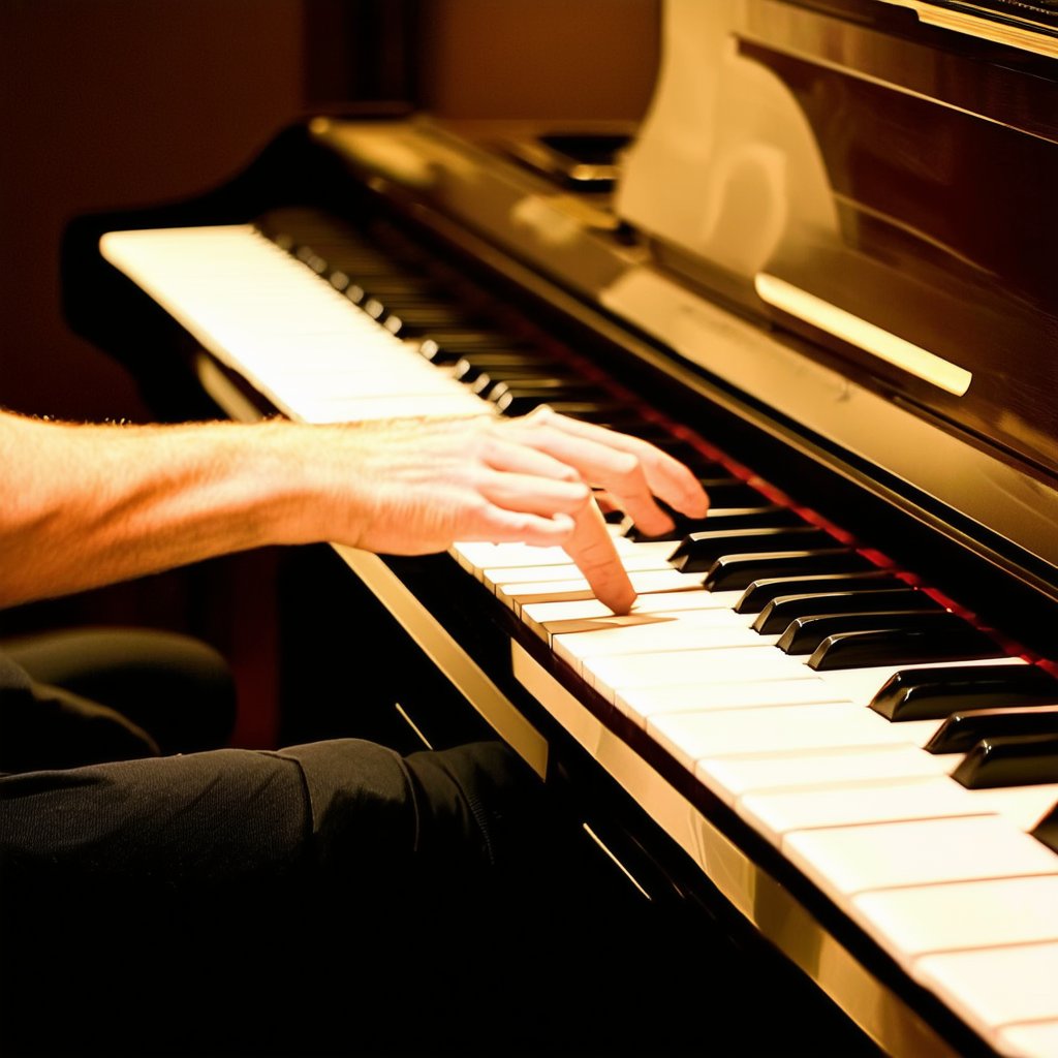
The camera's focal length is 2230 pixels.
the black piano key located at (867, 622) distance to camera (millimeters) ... 1015
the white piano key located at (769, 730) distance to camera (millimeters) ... 922
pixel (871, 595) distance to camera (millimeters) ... 1043
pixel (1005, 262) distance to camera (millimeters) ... 1094
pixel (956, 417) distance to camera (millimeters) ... 1100
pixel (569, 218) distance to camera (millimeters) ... 1471
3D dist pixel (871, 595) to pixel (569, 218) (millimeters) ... 507
